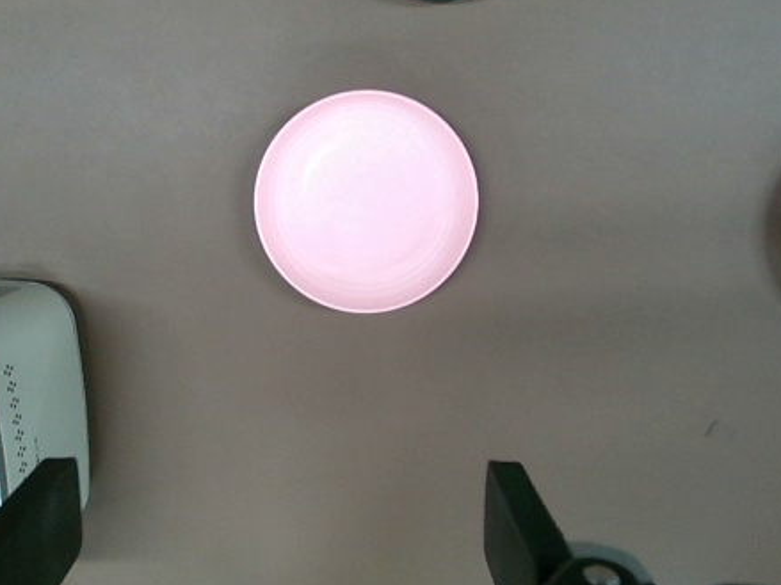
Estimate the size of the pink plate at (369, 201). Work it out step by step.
Real size ≈ 20.3 cm
Edge pixels: (253, 202), (479, 202)
Size in the image = 479 - 253 = 226 px
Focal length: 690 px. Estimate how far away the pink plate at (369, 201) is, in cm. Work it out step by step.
Depth = focal length × real size / size in the image = 690 × 20.3 / 226 = 62.0 cm
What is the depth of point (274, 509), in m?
0.682
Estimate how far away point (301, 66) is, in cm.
62.5
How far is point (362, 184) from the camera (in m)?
0.633
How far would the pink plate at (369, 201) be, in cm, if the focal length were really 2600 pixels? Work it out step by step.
Depth = focal length × real size / size in the image = 2600 × 20.3 / 226 = 233.5 cm
